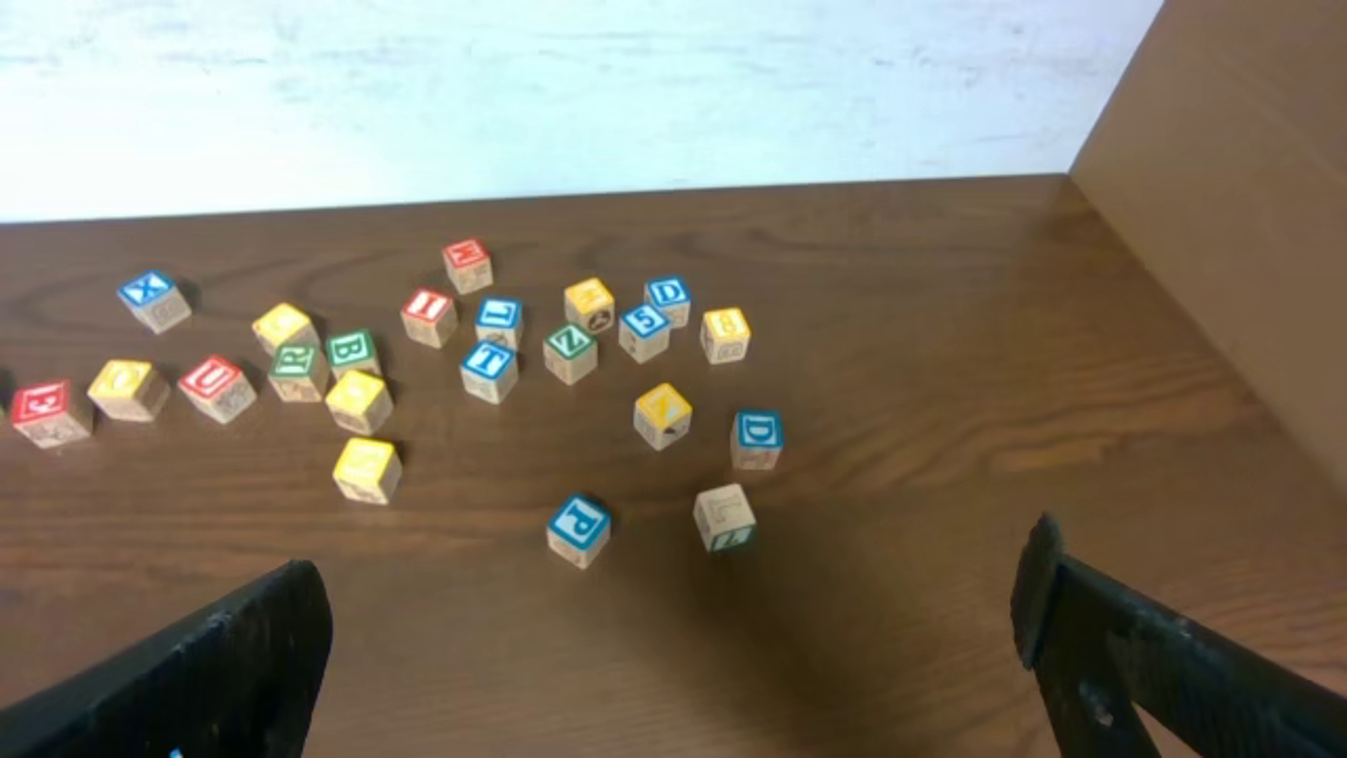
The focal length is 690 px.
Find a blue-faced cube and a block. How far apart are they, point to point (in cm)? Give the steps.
Blue-faced cube: pixel (489, 365), depth ≈ 49.2 cm
Block: pixel (152, 295), depth ≈ 50.6 cm
Difference in the image plane ≈ 26.2 cm
Depth difference = 50.6 - 49.2 = 1.4 cm
Distance = sqrt(difference in the image plane^2 + depth difference^2) = sqrt(26.2^2 + 1.4^2) = 26.2 cm
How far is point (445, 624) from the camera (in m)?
0.41
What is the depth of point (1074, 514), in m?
0.49
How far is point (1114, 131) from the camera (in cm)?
68.8
